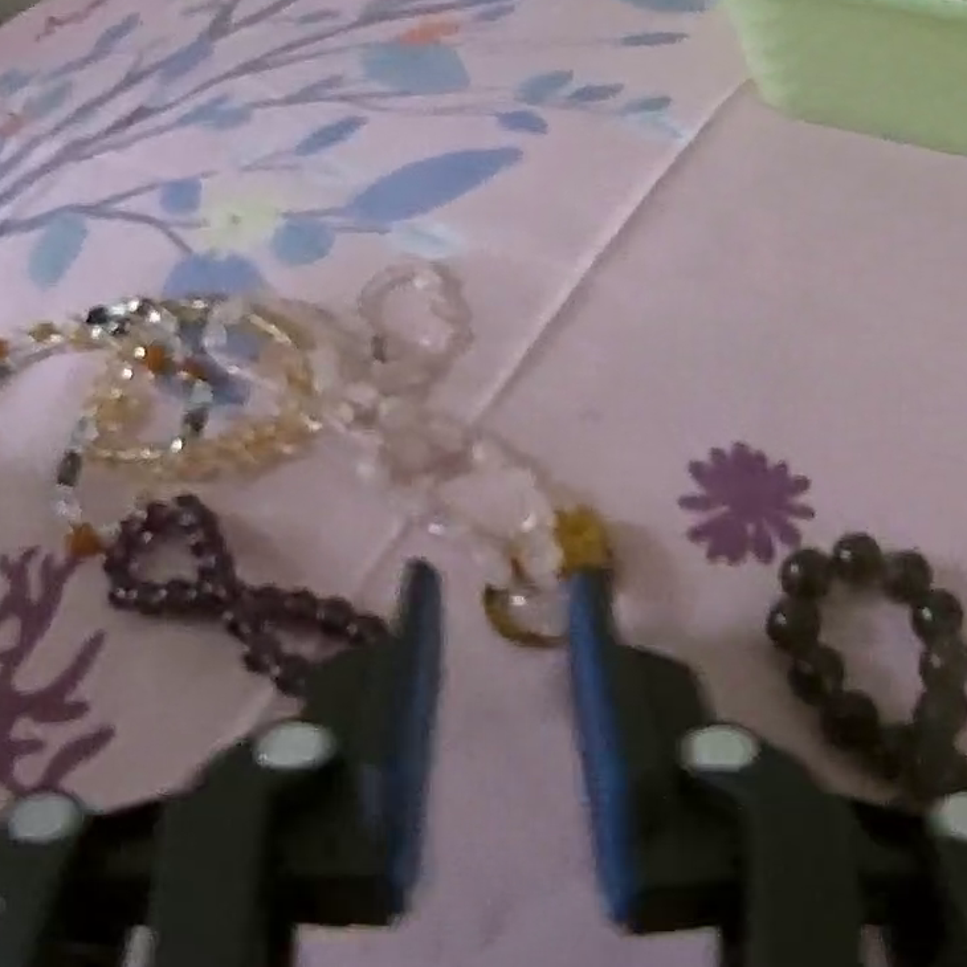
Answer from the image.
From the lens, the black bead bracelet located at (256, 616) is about 147 millimetres away.
